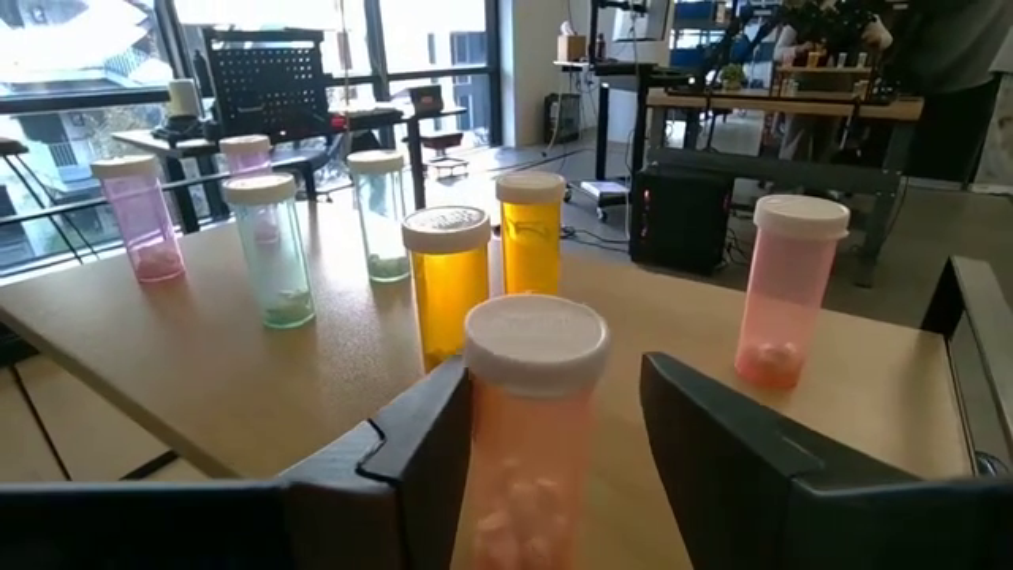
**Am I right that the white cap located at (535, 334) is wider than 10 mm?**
yes

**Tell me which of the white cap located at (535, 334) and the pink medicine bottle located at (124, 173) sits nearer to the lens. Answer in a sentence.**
The white cap is closer to the camera.

